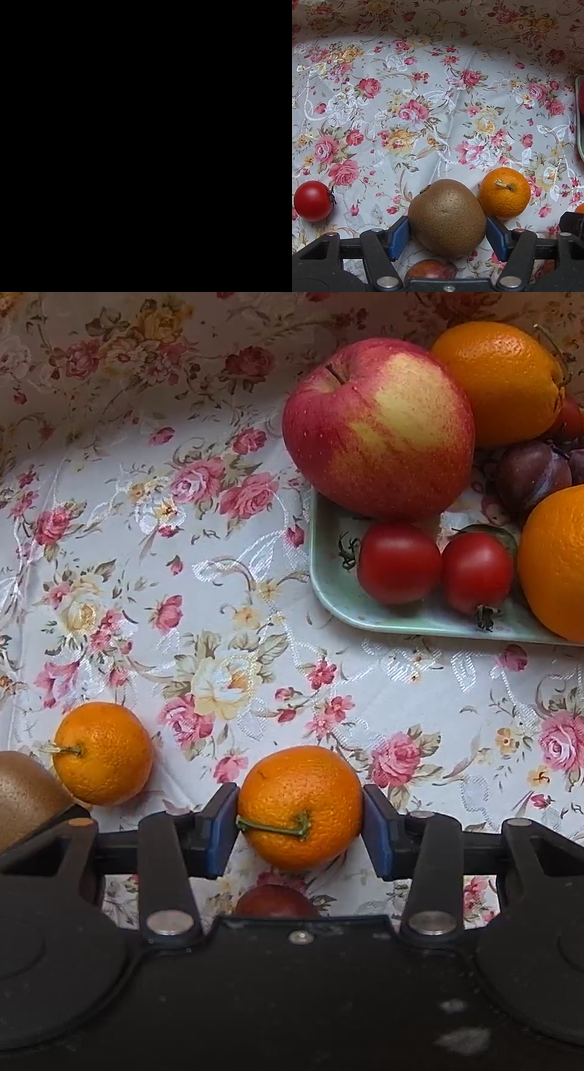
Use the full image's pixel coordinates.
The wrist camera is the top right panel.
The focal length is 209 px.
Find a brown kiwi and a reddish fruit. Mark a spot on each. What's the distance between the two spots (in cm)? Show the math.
Brown kiwi: pixel (447, 217), depth ≈ 12.3 cm
Reddish fruit: pixel (431, 269), depth ≈ 14.0 cm
Offset across the image ≈ 4.6 cm
Depth offset = 14.0 - 12.3 = 1.7 cm
Total distance = sqrt(offset across the image^2 + depth offset^2) = sqrt(4.6^2 + 1.7^2) = 4.9 cm
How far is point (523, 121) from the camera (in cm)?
20.5
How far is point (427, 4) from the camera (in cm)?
18.2
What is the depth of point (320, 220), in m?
0.144
